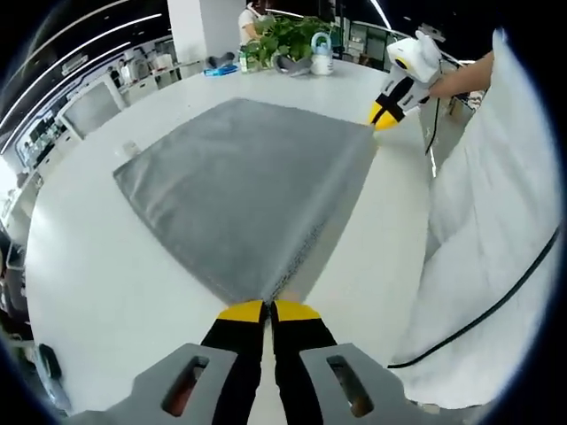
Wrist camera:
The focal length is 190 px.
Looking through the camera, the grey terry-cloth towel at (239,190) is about 216 mm away.
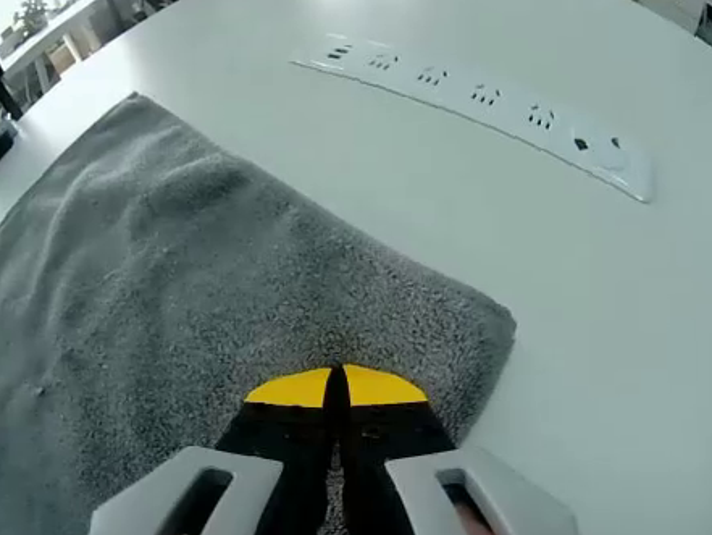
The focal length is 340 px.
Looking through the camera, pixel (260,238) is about 152 mm away.
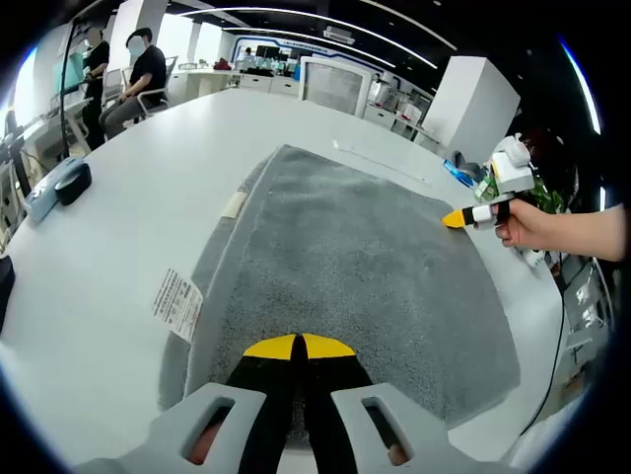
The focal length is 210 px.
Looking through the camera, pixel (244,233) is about 169 mm away.
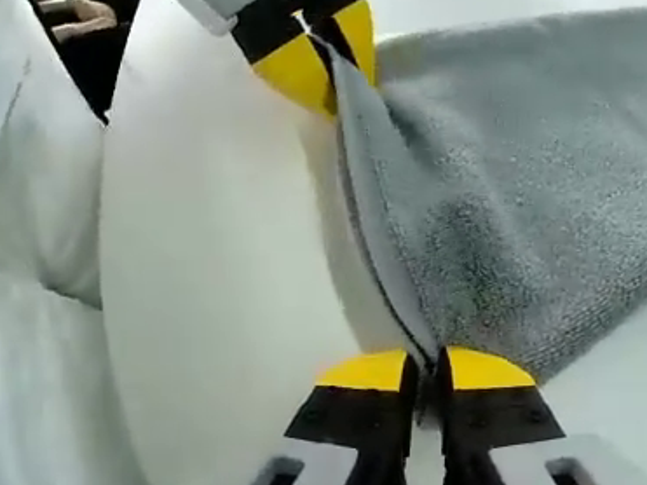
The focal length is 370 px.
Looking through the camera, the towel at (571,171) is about 136 mm away.
